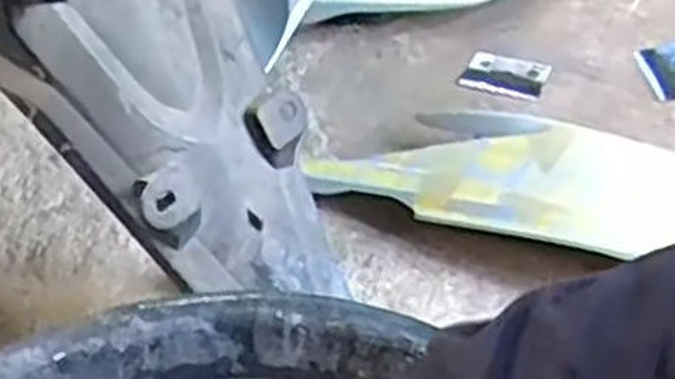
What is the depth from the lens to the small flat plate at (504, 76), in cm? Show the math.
Edges: (464, 68), (545, 84)
Real size parallel to the image plane: about 9.0 cm
Apparent size = sqrt((545 - 464)^2 + (84 - 68)^2) = 83 px
Focal length: about 970 px
Depth = focal length * real size / apparent size = 970 * 9.0 / 83 = 105.2 cm
